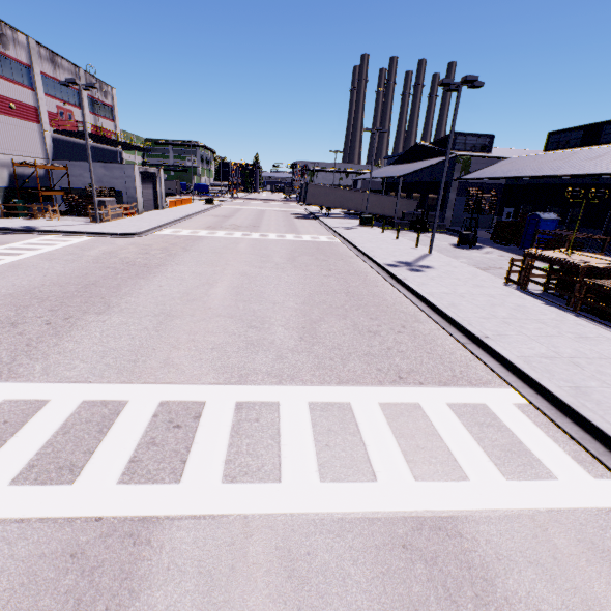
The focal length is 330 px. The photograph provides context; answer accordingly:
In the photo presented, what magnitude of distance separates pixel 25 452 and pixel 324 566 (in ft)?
15.1

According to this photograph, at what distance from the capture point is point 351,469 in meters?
5.07

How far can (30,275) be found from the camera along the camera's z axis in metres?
13.0

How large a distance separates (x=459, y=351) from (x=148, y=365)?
25.8 feet

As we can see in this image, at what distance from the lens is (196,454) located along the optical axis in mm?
5112

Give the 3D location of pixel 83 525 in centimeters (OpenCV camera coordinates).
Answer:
(-267, 263, 396)

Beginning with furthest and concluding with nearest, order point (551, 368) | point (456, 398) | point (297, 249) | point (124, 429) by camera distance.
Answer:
1. point (297, 249)
2. point (551, 368)
3. point (456, 398)
4. point (124, 429)

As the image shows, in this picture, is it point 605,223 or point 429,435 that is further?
point 605,223

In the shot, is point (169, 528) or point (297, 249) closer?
point (169, 528)

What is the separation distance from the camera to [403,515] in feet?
14.5

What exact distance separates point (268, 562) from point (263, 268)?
1366 cm

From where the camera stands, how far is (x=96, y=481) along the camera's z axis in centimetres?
454

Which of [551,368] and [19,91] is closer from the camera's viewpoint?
[551,368]

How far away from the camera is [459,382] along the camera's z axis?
25.0 feet

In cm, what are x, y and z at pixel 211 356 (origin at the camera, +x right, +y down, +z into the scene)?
(-226, 122, 793)

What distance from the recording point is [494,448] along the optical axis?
571 cm

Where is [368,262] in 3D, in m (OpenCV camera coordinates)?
(3.56, -2.50, 19.07)

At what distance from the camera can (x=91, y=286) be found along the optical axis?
1224 centimetres

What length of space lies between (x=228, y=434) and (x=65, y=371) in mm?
4114

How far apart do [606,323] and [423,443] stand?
9.79 m

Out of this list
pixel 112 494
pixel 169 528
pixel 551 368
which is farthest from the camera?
pixel 551 368

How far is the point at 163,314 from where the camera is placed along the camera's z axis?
33.4 ft

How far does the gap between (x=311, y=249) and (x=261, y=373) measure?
16075mm
